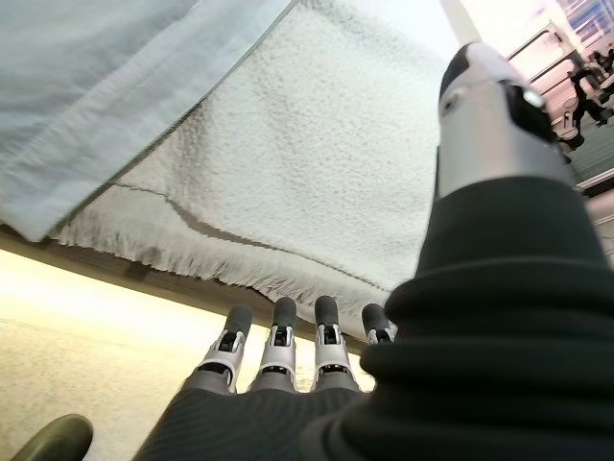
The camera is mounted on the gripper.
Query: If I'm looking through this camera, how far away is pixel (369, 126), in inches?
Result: I'd estimate 14.0in.
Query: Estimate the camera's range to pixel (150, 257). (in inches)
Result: About 11.7in from the camera.
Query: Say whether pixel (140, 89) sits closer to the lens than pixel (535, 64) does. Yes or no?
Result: Yes
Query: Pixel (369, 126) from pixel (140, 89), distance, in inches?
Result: I get 9.6in.
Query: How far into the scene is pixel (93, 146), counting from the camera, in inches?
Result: The camera is 9.8in from pixel (93, 146).
